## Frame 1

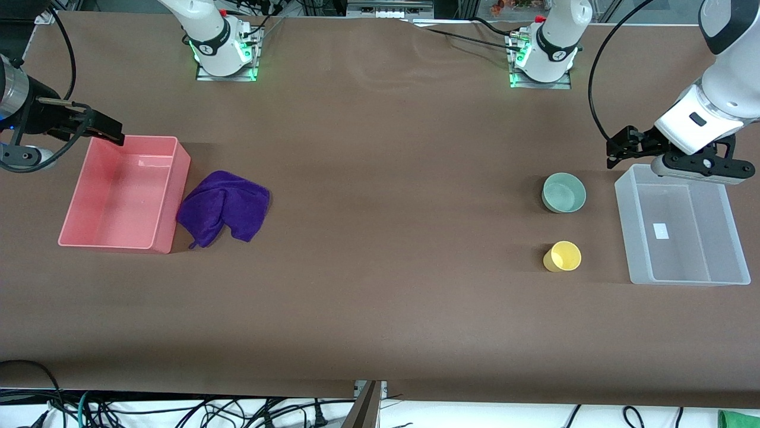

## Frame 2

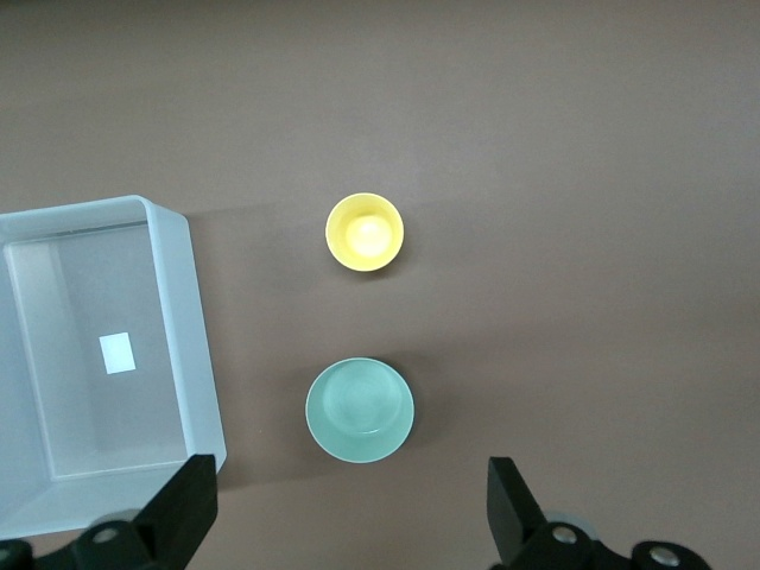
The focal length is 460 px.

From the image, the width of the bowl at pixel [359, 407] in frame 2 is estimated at 4.8 inches.
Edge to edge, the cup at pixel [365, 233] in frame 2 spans 3.2 inches.
